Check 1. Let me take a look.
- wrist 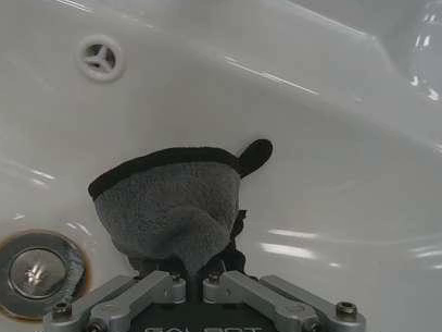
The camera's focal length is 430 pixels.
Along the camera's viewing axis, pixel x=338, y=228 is 0.282 m out.
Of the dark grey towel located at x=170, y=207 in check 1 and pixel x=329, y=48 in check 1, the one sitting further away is pixel x=329, y=48 in check 1.
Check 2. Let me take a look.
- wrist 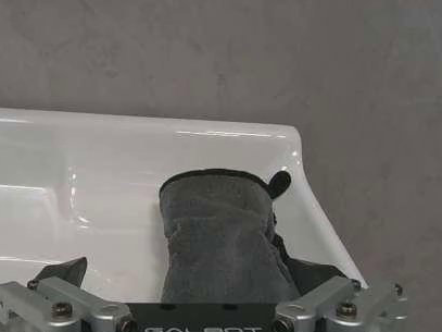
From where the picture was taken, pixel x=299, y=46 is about 0.400 m away.
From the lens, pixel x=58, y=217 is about 0.358 m away.
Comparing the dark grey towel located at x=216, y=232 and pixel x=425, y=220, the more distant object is pixel x=425, y=220.
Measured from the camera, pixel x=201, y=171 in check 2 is 0.342 m away.
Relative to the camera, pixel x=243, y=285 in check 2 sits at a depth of 0.265 m.
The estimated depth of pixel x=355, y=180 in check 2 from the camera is 0.494 m.
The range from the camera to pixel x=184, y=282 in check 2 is 0.266 m.
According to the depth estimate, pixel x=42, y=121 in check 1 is 0.253 m from the camera.
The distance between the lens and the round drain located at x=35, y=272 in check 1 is 0.243 m.
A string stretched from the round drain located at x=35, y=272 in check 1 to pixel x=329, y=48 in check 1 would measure 0.234 m.
